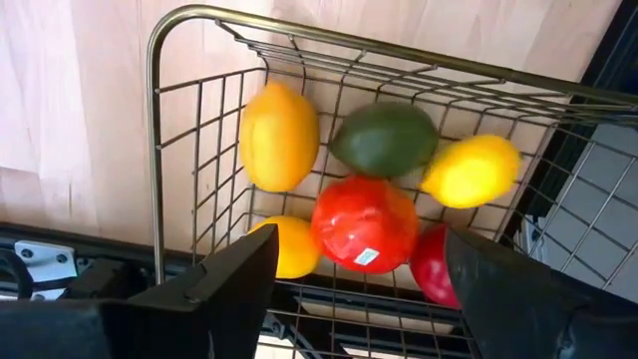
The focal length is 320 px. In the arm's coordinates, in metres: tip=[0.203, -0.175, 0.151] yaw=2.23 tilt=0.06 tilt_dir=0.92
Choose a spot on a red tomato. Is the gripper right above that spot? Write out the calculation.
Red tomato: at (364, 214)
Spot straight below the gripper: (334, 138)
Error right in the image ≈ 0.020 m
Error up in the image ≈ -0.047 m
Image right, in the arm's axes = (cos(yaw), sin(yaw)) = (cos(2.23), sin(2.23)) = (-0.612, 0.790)
Image up, in the arm's axes = (-sin(yaw), cos(yaw)) = (-0.790, -0.612)
Move = error right · image right + error up · image up = 0.020 · (-0.612, 0.790) + (-0.047) · (-0.790, -0.612) = (0.025, 0.045) m
Target = tip + move = (0.203, -0.175) + (0.025, 0.045) = (0.228, -0.130) m
Length of the move = √(0.025² + 0.045²) = 0.051 m
Lined up (within 0.02 m)? 0.051 ≥ 0.02, so no
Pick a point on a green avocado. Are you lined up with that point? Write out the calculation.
Green avocado: at (384, 143)
Spot straight below the gripper: (334, 138)
Error right in the image ≈ 0.032 m
Error up in the image ≈ 0.000 m
Image right, in the arm's axes = (cos(yaw), sin(yaw)) = (cos(2.23), sin(2.23)) = (-0.612, 0.790)
Image up, in the arm's axes = (-sin(yaw), cos(yaw)) = (-0.790, -0.612)
Move = error right · image right + error up · image up = 0.032 · (-0.612, 0.790) + 0.000 · (-0.790, -0.612) = (-0.020, 0.025) m
Target = tip + move = (0.203, -0.175) + (-0.020, 0.025) = (0.183, -0.150) m
Length of the move = √((-0.020)² + 0.025²) = 0.032 m
Lined up (within 0.02 m)? 0.032 ≥ 0.02, so no
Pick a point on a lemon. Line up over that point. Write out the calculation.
Lemon: at (473, 173)
Spot straight below the gripper: (334, 138)
Error right in the image ≈ 0.094 m
Error up in the image ≈ -0.021 m
Image right, in the arm's axes = (cos(yaw), sin(yaw)) = (cos(2.23), sin(2.23)) = (-0.612, 0.790)
Image up, in the arm's axes = (-sin(yaw), cos(yaw)) = (-0.790, -0.612)
Move = error right · image right + error up · image up = 0.094 · (-0.612, 0.790) + (-0.021) · (-0.790, -0.612) = (-0.041, 0.087) m
Target = tip + move = (0.203, -0.175) + (-0.041, 0.087) = (0.162, -0.088) m
Length of the move = √((-0.041)² + 0.087²) = 0.096 m
Lined up before moving (within 0.02 m)? 0.096 ≥ 0.02, so no
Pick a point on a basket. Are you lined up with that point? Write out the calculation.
Basket: at (351, 314)
Spot straight below the gripper: (334, 138)
Error right in the image ≈ 0.019 m
Error up in the image ≈ -0.184 m
Image right, in the arm's axes = (cos(yaw), sin(yaw)) = (cos(2.23), sin(2.23)) = (-0.612, 0.790)
Image up, in the arm's axes = (-sin(yaw), cos(yaw)) = (-0.790, -0.612)
Move = error right · image right + error up · image up = 0.019 · (-0.612, 0.790) + (-0.184) · (-0.790, -0.612) = (0.134, 0.128) m
Target = tip + move = (0.203, -0.175) + (0.134, 0.128) = (0.337, -0.047) m
Length of the move = √(0.134² + 0.128²) = 0.185 m
Lined up (within 0.02 m)? 0.185 ≥ 0.02, so no
